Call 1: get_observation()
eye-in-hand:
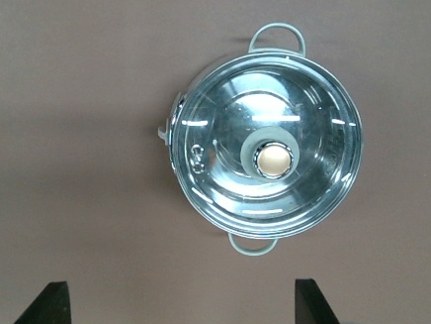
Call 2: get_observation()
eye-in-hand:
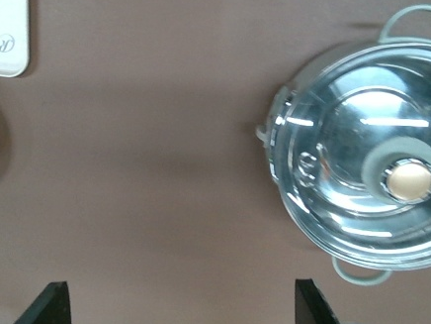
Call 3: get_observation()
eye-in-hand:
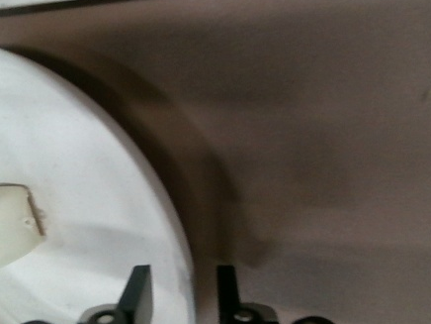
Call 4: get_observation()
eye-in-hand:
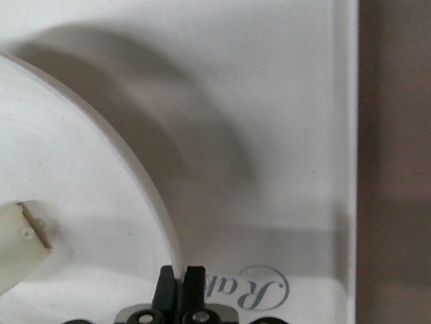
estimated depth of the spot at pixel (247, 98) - 16 centimetres.
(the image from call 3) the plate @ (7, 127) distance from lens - 18 centimetres.
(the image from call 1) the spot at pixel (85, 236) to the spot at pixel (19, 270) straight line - 14 centimetres.
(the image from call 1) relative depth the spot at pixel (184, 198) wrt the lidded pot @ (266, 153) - 20 centimetres.
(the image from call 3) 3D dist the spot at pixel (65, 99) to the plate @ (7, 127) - 5 centimetres.
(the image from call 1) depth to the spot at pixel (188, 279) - 67 centimetres.
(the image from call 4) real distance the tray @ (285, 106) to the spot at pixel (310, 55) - 2 centimetres.
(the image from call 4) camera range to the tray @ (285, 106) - 15 centimetres.
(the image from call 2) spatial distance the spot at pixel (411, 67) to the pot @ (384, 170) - 13 centimetres.
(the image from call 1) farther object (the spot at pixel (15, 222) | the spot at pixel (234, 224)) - The spot at pixel (15, 222).
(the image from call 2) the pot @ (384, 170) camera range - 35 centimetres.
